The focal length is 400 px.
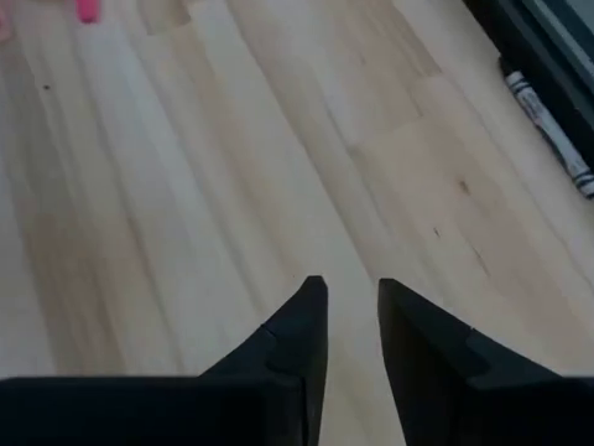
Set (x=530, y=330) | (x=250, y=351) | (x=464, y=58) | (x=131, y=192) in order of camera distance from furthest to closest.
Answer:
1. (x=464, y=58)
2. (x=131, y=192)
3. (x=530, y=330)
4. (x=250, y=351)

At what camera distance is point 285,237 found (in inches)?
7.70

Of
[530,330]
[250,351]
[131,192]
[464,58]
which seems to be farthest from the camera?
[464,58]

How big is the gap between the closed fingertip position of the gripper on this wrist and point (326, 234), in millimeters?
88

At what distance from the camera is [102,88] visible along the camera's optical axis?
0.224 meters

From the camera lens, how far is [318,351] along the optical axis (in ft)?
0.269

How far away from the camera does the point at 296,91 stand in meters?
0.221

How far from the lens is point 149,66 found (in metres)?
0.228

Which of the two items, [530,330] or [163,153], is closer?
[530,330]

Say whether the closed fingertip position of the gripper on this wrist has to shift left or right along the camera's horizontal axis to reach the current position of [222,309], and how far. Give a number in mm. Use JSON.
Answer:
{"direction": "left", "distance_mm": 50}

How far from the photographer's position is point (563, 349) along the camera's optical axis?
0.578ft

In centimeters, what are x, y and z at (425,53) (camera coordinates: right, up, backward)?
(7.3, 9.7, -22.7)

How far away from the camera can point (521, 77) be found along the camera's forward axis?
0.697 feet

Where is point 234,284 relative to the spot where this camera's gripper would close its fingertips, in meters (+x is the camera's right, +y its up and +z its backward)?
(-0.045, -0.009, -0.081)

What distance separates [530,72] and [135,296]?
232 mm

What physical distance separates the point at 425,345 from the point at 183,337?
0.443 feet

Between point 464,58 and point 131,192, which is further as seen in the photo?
point 464,58

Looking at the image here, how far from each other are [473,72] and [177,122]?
0.165 metres

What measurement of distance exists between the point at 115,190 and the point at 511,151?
8.05 inches

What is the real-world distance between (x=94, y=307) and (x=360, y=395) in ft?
0.412

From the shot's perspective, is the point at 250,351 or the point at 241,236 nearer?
the point at 250,351

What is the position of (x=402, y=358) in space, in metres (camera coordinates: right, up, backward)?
(0.023, -0.029, -0.085)

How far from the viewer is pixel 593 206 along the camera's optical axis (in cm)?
19.7

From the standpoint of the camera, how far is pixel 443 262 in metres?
0.190

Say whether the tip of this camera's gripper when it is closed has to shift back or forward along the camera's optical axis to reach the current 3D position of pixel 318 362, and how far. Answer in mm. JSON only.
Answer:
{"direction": "back", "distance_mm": 25}

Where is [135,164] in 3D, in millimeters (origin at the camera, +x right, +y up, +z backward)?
(-82, 30, -209)

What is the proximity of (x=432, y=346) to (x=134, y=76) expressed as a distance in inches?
8.58
